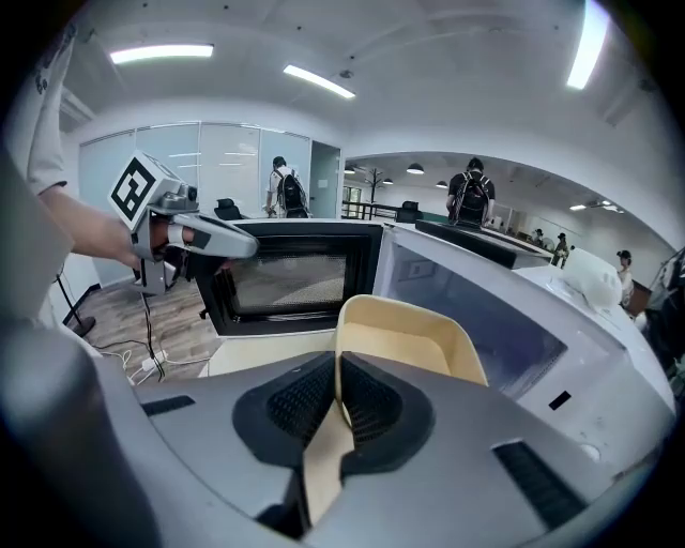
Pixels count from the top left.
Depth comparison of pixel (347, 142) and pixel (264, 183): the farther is pixel (347, 142).
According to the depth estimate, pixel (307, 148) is two hundred eighty-nine centimetres from the camera.
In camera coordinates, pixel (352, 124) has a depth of three hundred fifteen centimetres.
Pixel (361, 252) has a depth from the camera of thirty centimetres.
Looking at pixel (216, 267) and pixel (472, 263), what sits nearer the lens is pixel (472, 263).
